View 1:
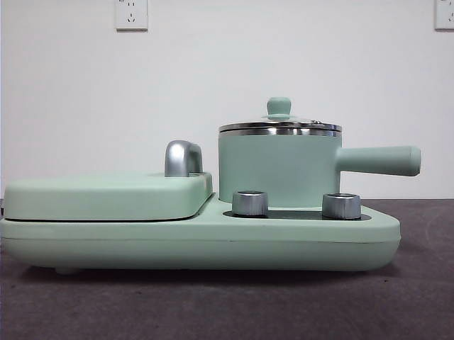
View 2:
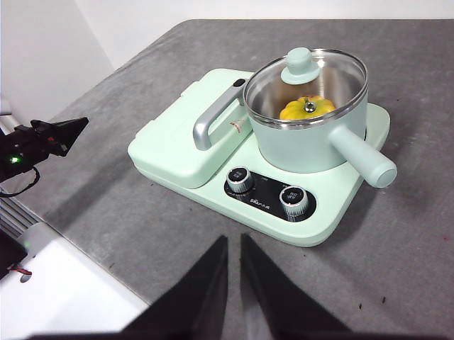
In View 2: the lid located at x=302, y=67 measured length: 6.1 inches
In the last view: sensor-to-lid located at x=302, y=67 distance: 15.2 inches
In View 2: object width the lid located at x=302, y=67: 3.9 inches
